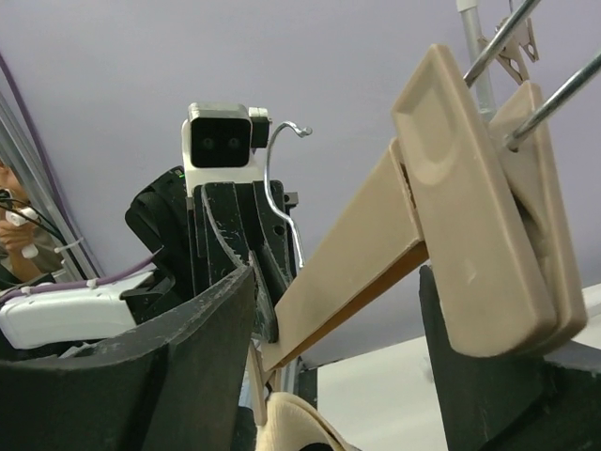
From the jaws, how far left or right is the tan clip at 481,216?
My estimate is 2.5 cm to the right.

